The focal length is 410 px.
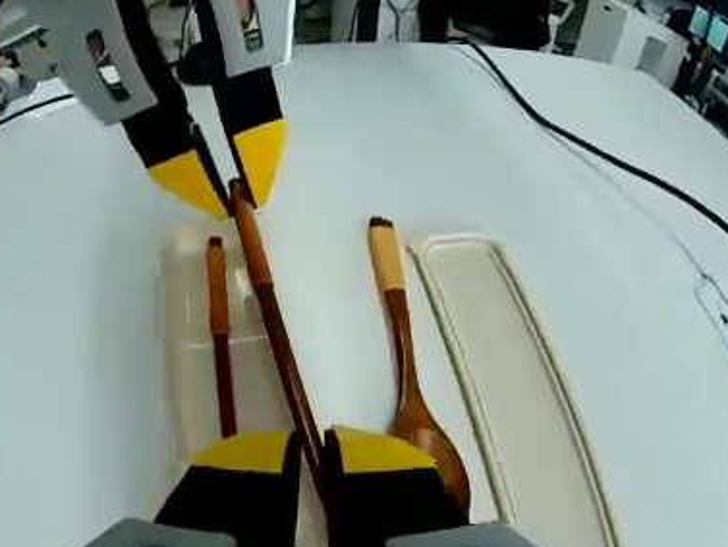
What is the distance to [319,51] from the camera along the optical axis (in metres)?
0.424

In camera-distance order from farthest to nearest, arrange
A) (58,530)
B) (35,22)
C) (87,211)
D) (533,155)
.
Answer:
(533,155) > (87,211) > (58,530) > (35,22)

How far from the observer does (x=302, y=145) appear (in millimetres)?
294

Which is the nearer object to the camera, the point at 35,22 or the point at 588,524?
the point at 35,22

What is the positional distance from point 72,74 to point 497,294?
228 millimetres

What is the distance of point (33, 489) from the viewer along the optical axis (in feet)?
0.385

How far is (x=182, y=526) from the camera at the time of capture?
5.6 cm

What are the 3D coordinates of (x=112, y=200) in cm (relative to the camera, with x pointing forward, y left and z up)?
(23.4, 16.8, 4.8)

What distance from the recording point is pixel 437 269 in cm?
23.4

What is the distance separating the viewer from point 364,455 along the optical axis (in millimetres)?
94

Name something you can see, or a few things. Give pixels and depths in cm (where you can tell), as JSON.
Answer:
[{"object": "cream tray", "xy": [514, 381], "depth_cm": 19.3}, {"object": "case", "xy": [180, 364], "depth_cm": 17.3}, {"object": "black cable", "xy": [636, 171]}]

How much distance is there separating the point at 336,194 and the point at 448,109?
0.179 m

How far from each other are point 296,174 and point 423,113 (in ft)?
0.503

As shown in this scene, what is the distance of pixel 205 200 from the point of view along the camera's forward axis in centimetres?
15.1

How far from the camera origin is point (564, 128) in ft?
1.262

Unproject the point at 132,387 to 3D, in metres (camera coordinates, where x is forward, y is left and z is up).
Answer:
(0.161, 0.105, -0.055)

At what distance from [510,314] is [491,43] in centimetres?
188.9

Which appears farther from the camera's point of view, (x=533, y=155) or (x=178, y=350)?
(x=533, y=155)
